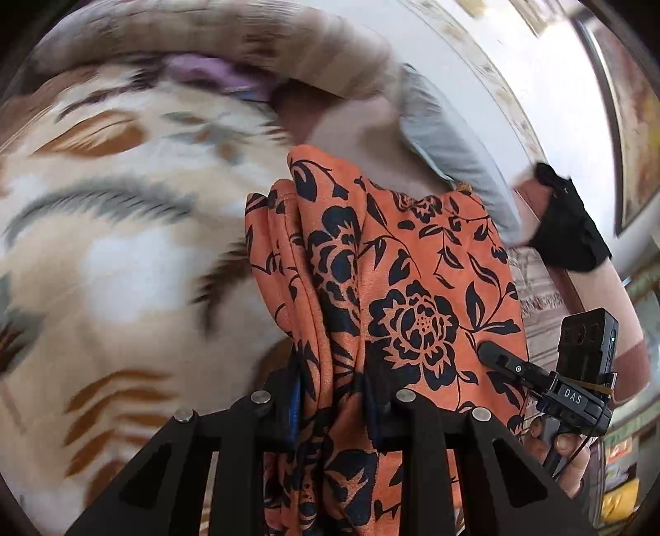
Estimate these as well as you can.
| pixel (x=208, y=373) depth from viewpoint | 18 cm |
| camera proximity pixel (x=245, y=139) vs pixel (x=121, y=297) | Pixel (x=121, y=297) |
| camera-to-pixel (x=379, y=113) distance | 47 cm |
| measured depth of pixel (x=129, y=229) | 18 cm |
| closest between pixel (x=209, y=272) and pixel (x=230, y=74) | Pixel (x=209, y=272) |
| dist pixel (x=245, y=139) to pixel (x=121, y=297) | 32 cm |
